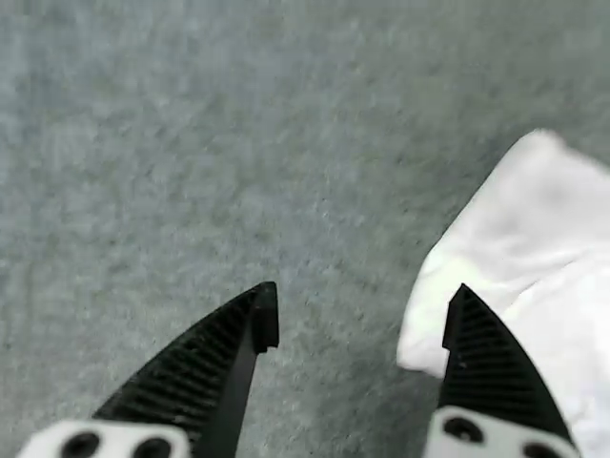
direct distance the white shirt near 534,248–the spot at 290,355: 14 centimeters.
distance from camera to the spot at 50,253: 22 centimeters.
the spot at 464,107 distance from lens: 23 centimeters.
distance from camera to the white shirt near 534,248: 24 centimeters.
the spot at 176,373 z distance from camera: 9 centimeters.
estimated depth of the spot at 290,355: 24 centimeters.
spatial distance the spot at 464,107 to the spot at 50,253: 23 centimeters.
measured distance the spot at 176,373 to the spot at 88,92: 17 centimeters.
